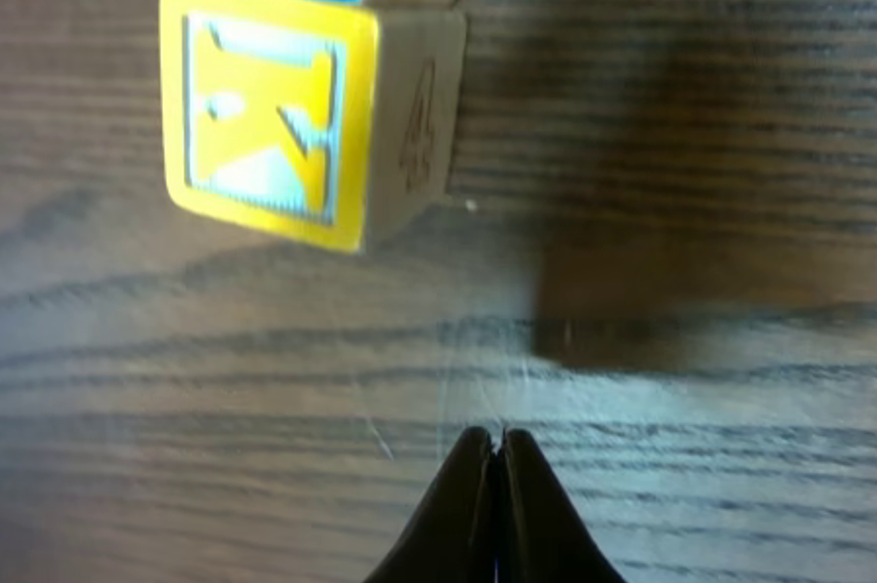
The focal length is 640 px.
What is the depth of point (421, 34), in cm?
8.2
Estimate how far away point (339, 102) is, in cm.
7.5
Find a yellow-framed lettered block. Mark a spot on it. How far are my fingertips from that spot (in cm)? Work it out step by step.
Where the fingertips would meet: pixel (492, 463), depth ≈ 9.5 cm
Yellow-framed lettered block: pixel (310, 83), depth ≈ 7.5 cm
Forward = object depth - fingertip depth = 7.5 - 9.5 = -2.0 cm
Right of the fingertips ≈ -2.2 cm
Down from the fingertips ≈ -5.2 cm
Distance = √(forward² + right² + down²) = √((-2.0)² + (-2.2)² + (-5.2)²) = 6.0 cm
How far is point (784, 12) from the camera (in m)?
0.086
